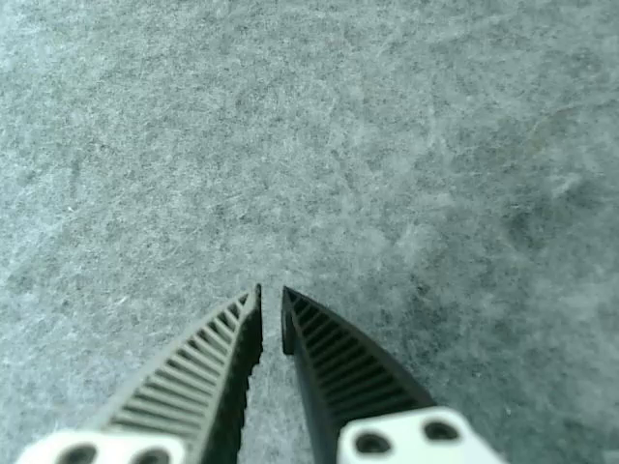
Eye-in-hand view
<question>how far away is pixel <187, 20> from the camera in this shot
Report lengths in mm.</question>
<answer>206</answer>
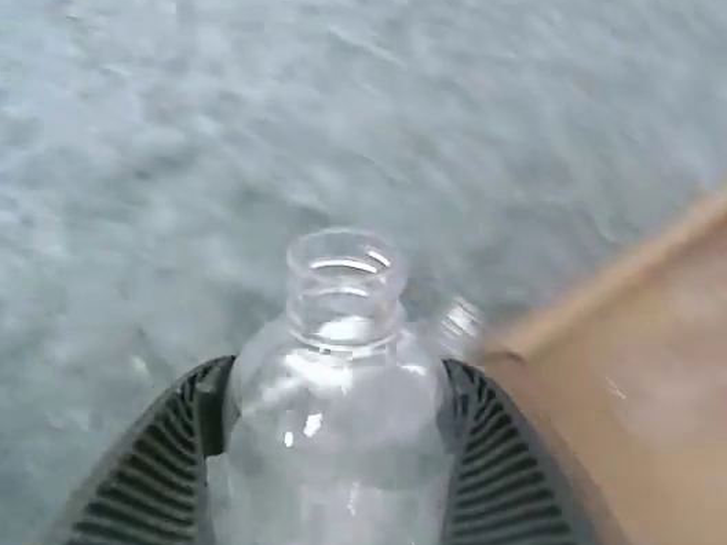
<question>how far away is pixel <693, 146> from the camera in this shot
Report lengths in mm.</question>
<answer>291</answer>
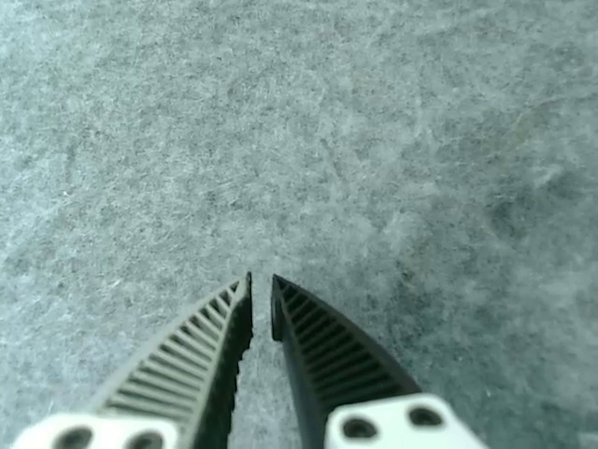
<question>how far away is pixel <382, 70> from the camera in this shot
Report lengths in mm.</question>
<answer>187</answer>
